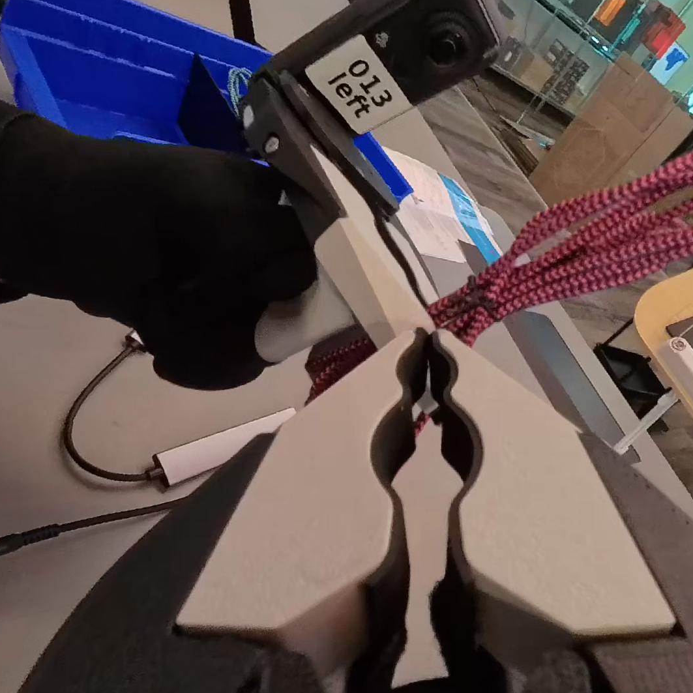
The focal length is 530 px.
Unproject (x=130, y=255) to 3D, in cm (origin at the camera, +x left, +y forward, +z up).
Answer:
(8.4, 23.3, 3.5)

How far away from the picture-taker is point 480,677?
0.998ft

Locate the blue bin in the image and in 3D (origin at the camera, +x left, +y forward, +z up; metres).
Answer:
(109, 70), at (0.209, 0.547, 0.249)

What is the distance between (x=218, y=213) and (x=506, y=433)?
157 mm

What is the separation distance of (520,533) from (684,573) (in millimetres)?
22

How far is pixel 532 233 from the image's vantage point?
0.147 m

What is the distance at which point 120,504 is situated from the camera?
0.314m

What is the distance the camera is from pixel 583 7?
4.885 meters

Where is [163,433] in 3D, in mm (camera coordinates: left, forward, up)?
(112, 356, -59)

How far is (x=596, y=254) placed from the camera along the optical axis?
5.52 inches

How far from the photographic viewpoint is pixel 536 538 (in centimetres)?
7.0

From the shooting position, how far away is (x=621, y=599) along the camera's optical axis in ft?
0.196

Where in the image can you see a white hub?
[217, 449]

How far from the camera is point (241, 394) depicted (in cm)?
40.6

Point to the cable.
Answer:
(650, 212)
